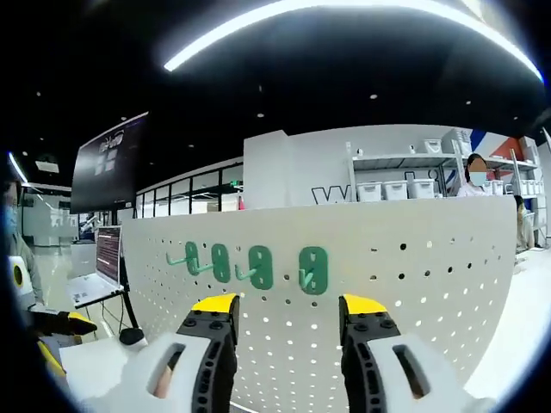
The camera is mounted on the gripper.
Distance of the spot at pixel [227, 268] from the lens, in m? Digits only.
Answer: 0.184
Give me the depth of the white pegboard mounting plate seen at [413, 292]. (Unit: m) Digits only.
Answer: 0.119
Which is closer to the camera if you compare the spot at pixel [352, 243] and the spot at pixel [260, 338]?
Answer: spot at pixel [352, 243]
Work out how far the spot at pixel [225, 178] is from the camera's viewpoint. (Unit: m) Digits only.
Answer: 3.901
